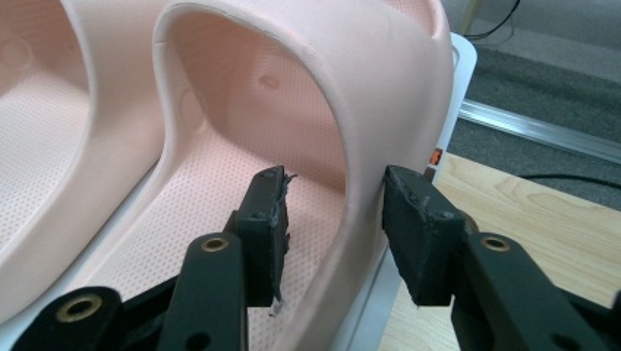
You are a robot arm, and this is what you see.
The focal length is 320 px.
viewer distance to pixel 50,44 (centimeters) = 17.7
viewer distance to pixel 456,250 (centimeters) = 7.3
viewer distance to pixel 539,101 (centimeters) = 113.5
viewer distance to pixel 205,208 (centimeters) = 15.4
